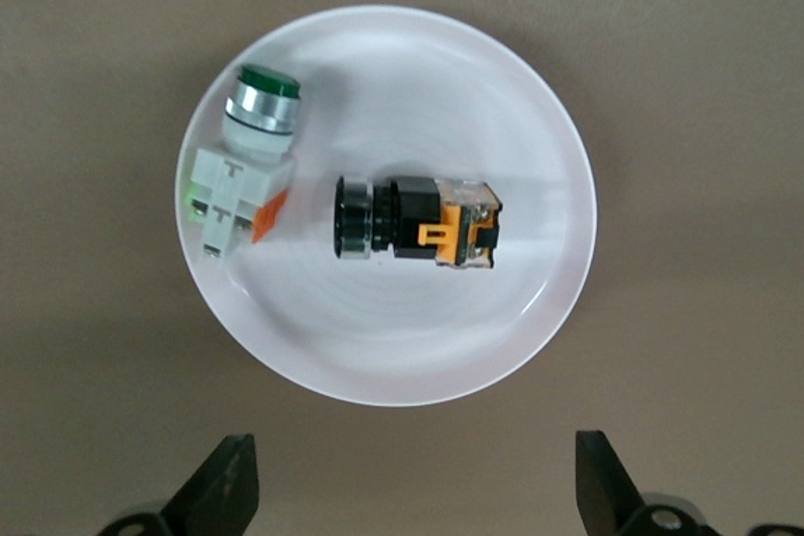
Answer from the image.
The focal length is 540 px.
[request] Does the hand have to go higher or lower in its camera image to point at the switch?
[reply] up
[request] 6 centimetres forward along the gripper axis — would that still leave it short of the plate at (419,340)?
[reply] yes
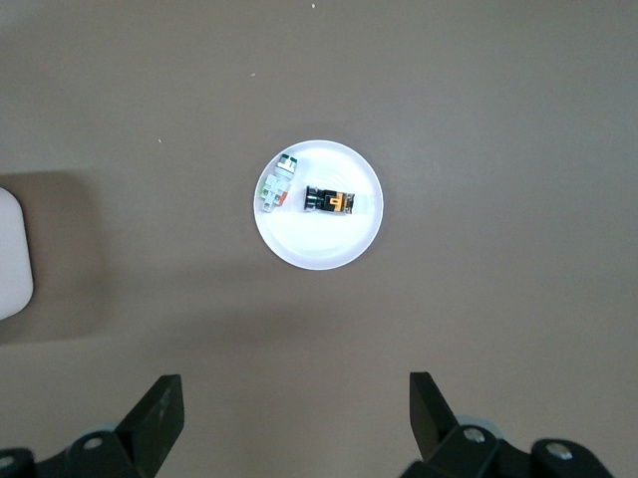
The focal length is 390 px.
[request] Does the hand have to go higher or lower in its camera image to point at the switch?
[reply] up
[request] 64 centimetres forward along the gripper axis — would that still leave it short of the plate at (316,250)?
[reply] no
